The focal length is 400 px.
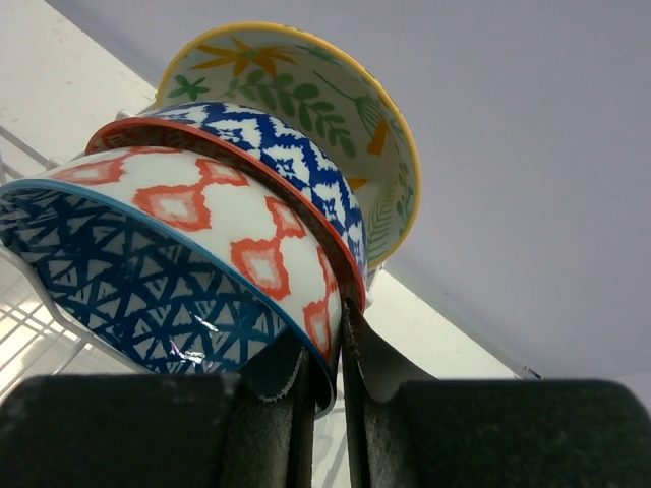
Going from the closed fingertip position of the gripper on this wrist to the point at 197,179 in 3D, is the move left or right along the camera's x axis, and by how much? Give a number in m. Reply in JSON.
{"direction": "left", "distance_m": 0.031}

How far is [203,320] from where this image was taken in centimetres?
17.9

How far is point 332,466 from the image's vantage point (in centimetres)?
42.5

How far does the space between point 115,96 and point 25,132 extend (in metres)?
0.11

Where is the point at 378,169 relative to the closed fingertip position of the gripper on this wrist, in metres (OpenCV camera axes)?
(0.020, -0.051, 0.012)

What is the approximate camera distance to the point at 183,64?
0.15 m

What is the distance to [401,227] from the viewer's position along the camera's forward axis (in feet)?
0.55

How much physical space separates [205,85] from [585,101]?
1.136 feet

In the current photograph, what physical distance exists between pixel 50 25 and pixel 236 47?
470 millimetres

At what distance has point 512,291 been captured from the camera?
22.19 inches

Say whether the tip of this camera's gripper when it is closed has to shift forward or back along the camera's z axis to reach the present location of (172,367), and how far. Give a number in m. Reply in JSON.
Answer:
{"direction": "forward", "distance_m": 0.023}

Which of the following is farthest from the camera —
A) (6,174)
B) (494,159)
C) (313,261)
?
(494,159)

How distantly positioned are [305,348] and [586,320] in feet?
1.91

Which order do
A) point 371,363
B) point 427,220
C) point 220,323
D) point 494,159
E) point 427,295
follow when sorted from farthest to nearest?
1. point 427,295
2. point 427,220
3. point 494,159
4. point 220,323
5. point 371,363

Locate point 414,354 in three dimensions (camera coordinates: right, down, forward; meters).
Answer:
(0.111, 0.142, 0.547)

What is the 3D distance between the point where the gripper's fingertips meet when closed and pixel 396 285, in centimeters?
44.2

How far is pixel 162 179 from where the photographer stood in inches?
3.66

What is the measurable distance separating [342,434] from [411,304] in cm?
21.3

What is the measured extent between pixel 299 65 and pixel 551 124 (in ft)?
1.08

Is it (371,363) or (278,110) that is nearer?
(371,363)

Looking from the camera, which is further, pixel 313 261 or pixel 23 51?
pixel 23 51

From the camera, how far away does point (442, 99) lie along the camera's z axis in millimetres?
402

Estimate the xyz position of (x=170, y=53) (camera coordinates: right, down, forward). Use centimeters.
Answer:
(-19.9, -24.1, 48.4)

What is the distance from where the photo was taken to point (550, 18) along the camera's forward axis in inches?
12.72

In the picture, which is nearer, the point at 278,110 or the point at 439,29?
the point at 278,110

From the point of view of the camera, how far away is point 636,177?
1.271ft

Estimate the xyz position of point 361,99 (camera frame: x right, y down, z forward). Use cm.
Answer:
(1.0, -5.4, 14.4)
